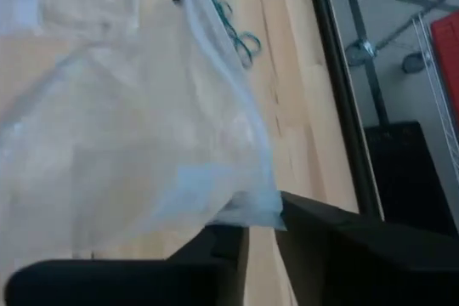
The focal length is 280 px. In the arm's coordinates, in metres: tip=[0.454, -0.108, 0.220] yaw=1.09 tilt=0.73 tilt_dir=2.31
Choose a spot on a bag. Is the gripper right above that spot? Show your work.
Bag: at (253, 208)
Where the gripper would land: (260, 201)
Offset right in the picture ≈ -0.010 m
Offset up in the picture ≈ -0.005 m
Picture right, in the arm's axes = (cos(yaw), sin(yaw)) = (cos(1.09), sin(1.09)) = (0.462, 0.887)
Picture up, in the arm's axes = (-sin(yaw), cos(yaw)) = (-0.887, 0.462)
Move = offset right × picture right + offset up × picture up = -0.010 × (0.462, 0.887) + (-0.005) × (-0.887, 0.462) = (0.000, -0.011) m
Target = tip + move = (0.454, -0.108) + (0.000, -0.011) = (0.454, -0.119) m
Length of the move = √(0.000² + (-0.011)²) = 0.011 m
Lined up (within 0.02 m)? 0.011 < 0.02, so yes
